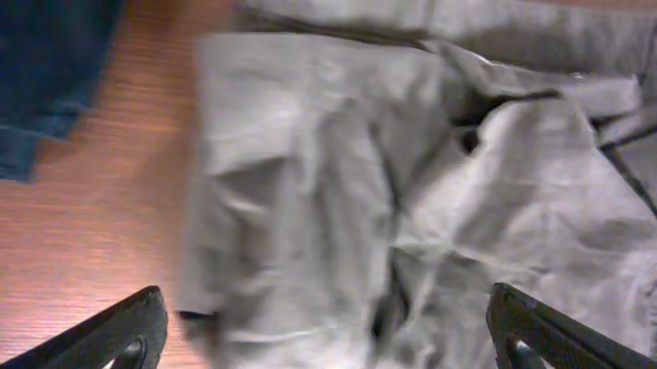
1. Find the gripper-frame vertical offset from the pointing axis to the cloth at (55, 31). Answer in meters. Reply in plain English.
The up/down move of the end effector in its own frame that lines it up with the cloth at (55, 31) is 0.069 m up.
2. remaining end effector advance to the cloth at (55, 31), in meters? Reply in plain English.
The cloth at (55, 31) lies ahead of the gripper tips, along the gripper axis, by 0.097 m.
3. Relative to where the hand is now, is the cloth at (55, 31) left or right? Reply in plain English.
With respect to the fingers, the cloth at (55, 31) is located on the left.
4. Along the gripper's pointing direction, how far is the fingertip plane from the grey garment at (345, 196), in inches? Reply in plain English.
In the gripper's forward direction, the gap from the tips to the grey garment at (345, 196) measures 3.8 in.
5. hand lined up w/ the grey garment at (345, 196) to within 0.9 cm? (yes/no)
no
